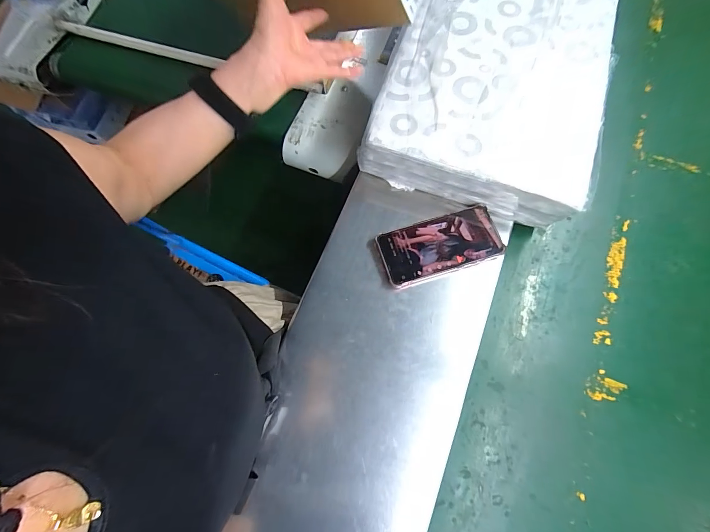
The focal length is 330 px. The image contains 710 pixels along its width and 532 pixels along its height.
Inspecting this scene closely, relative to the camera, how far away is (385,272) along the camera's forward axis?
45.1 cm

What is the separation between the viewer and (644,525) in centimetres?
38.3

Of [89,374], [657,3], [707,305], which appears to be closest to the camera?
[89,374]

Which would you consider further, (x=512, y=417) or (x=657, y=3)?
(x=657, y=3)

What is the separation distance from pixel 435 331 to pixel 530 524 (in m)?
0.242

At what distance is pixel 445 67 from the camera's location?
0.468 metres

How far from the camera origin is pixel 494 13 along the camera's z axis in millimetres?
505

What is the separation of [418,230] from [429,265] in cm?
5.2

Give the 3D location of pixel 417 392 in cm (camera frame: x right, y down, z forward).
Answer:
(7.7, 15.6, 40.6)

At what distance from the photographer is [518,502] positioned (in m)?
0.392

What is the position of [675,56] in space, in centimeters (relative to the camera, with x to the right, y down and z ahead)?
(59.6, -39.0, 61.3)

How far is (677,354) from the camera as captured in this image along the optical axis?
1.428 feet

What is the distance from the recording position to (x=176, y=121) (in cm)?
33.6

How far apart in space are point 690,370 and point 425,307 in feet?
1.153

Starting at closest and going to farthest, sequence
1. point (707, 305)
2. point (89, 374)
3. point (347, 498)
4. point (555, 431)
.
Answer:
point (89, 374) → point (347, 498) → point (555, 431) → point (707, 305)

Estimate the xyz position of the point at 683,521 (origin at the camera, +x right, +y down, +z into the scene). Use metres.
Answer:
(0.381, 0.297, 0.383)

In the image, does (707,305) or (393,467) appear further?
(707,305)

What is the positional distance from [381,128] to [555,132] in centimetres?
22.7

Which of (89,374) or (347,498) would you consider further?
(347,498)

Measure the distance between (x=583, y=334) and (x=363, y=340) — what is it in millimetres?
300

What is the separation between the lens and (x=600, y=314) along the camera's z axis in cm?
45.6

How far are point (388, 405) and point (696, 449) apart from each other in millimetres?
379

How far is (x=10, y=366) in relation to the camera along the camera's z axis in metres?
0.139
